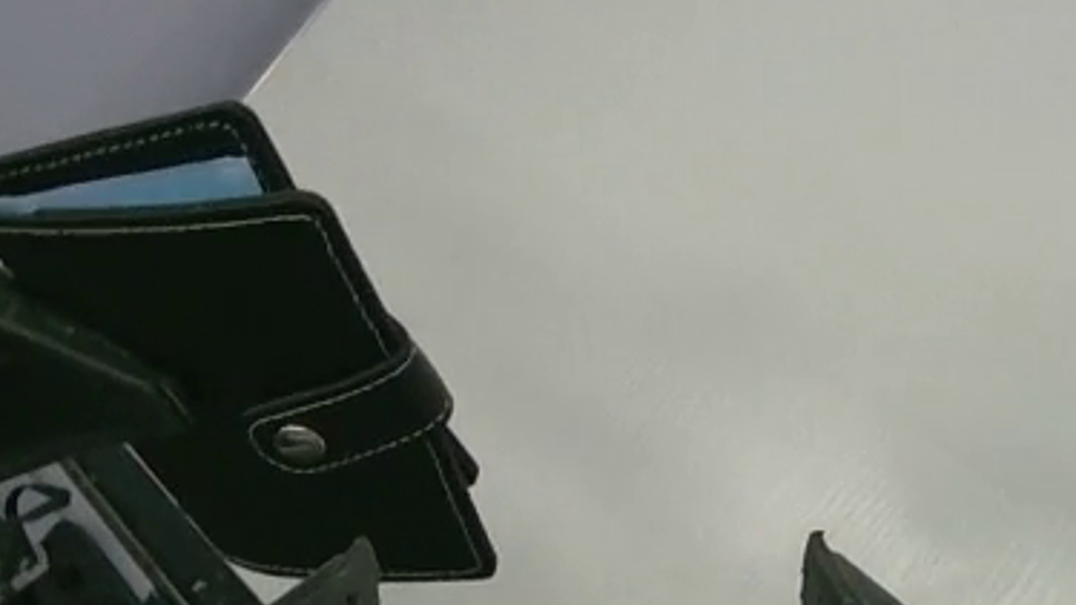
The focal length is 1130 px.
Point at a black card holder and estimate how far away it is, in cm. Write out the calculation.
Location: (317, 448)
Edge pixels: (68, 145), (457, 579)
Size in pixels = √((457 − 68)² + (579 − 145)²) = 583 px
Physical size ≈ 11.6 cm
Depth = focal length × physical size / size in pixels = 1130 × 11.6 / 583 = 22.5 cm
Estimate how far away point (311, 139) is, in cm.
67.6
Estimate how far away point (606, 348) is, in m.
0.510
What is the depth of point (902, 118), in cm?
48.7
